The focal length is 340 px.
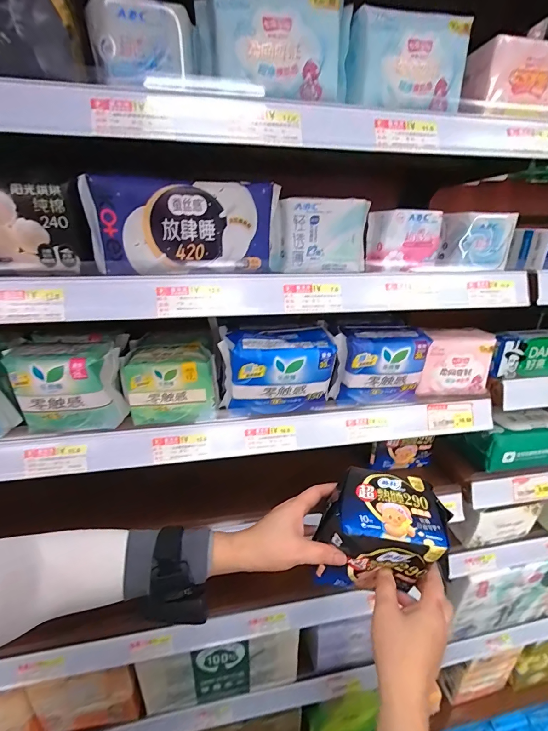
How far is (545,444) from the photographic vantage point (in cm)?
56.1

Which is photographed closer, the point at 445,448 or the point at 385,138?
the point at 385,138

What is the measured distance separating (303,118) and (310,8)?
80mm

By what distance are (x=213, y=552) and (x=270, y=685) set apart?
0.563 m

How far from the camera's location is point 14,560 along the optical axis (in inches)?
11.95

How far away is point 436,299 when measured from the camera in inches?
15.39

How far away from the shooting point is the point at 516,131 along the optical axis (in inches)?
13.40

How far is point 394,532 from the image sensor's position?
0.348 m

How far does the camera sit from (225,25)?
0.281 meters

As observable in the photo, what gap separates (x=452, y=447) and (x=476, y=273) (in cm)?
41.4

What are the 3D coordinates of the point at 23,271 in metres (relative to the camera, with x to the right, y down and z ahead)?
(-0.243, -0.091, 0.330)

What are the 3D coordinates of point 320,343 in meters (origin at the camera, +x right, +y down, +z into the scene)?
(0.056, -0.026, 0.407)

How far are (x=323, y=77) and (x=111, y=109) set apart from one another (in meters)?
0.187

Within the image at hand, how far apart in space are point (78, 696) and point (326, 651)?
1.502ft

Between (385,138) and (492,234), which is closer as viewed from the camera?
(385,138)

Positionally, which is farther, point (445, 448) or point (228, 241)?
point (445, 448)

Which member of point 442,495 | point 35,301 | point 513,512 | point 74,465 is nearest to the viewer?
point 35,301

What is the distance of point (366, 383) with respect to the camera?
1.452 ft

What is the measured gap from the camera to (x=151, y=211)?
327mm

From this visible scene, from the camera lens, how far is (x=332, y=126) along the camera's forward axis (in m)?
0.308

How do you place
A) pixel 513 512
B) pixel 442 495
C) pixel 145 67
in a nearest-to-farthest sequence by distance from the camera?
1. pixel 145 67
2. pixel 442 495
3. pixel 513 512

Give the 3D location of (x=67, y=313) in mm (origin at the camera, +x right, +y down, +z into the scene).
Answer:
(-198, -50, 328)

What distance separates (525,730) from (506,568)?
255 millimetres
